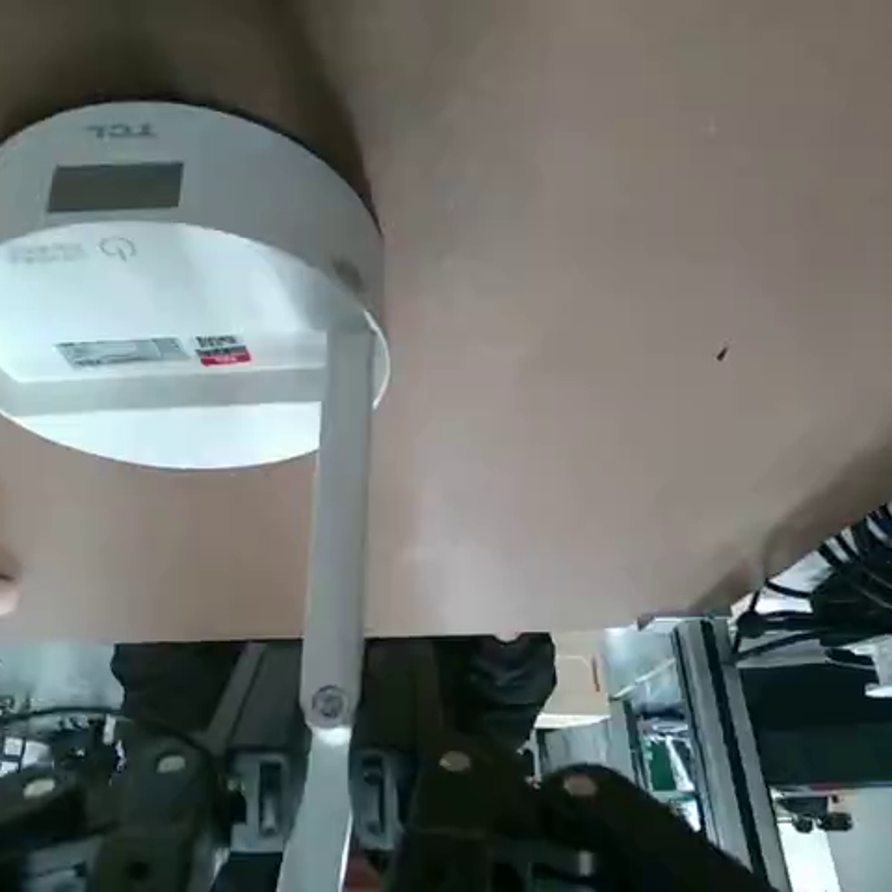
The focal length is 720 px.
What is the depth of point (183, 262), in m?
0.16
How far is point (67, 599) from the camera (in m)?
0.53
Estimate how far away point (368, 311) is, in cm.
18.0
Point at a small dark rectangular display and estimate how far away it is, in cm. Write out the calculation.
Location: (91, 186)
Endpoints: (50, 189), (180, 185)
Apparent size = √((180 - 50)² + (189 - 185)²) = 130 px
True size ≈ 2.8 cm
Distance from the camera = focal length · true size / apparent size = 720 · 2.8 / 130 = 15.5 cm
